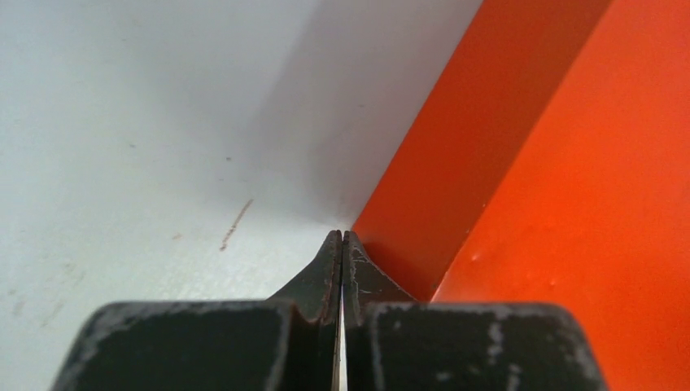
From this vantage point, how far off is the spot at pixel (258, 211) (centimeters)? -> 14.4 cm
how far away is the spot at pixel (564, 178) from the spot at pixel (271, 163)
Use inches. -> 5.2 in
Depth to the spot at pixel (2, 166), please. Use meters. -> 0.113 m
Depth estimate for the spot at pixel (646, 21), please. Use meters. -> 0.147 m
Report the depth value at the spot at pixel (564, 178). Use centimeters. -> 16.0 cm
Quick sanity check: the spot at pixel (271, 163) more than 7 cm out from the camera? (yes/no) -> yes
